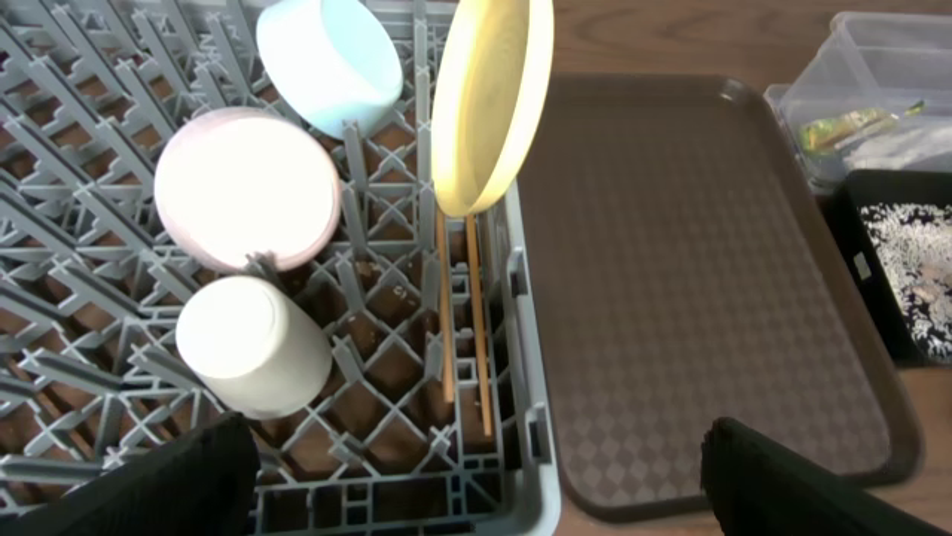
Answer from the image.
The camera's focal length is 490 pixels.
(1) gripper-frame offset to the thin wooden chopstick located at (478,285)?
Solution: 0.001m to the left, 0.104m down and 0.260m forward
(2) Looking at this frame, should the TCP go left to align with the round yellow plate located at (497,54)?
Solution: no
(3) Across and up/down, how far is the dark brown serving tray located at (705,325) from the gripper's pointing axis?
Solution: 0.190m to the right and 0.149m down
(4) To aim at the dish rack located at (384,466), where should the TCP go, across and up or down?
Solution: 0.064m to the left and 0.191m down
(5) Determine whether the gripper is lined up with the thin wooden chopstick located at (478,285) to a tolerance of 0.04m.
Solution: no
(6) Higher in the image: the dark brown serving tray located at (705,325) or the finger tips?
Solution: the dark brown serving tray located at (705,325)
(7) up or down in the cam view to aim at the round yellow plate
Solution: up
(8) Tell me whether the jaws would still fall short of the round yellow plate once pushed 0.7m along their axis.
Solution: no
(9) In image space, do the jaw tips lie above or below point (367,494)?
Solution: above
